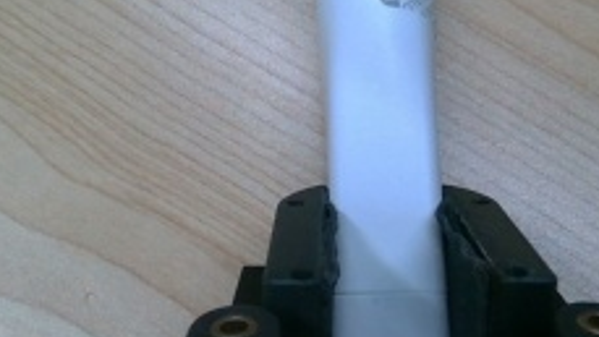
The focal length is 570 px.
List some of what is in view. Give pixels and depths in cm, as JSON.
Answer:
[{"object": "white tube", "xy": [380, 87], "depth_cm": 8.6}]

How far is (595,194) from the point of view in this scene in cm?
11.3

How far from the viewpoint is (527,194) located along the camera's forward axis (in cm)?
11.4

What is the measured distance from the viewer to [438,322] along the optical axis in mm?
79

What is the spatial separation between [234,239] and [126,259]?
0.071 feet

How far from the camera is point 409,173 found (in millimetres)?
84

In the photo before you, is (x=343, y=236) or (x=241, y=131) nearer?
(x=343, y=236)

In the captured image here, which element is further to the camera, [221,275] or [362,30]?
[221,275]

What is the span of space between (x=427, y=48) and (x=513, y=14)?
52mm

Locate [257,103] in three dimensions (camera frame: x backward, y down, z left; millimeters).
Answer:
(-125, -14, 9)

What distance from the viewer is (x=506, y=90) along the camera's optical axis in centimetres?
12.3

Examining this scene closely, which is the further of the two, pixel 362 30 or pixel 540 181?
pixel 540 181

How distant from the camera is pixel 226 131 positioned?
12.3 centimetres

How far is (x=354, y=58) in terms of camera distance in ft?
0.291

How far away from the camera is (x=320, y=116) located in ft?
0.404

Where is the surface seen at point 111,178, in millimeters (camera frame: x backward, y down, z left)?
(-121, 2, 39)

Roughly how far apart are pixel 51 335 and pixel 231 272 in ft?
0.119

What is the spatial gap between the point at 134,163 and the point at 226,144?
0.020m
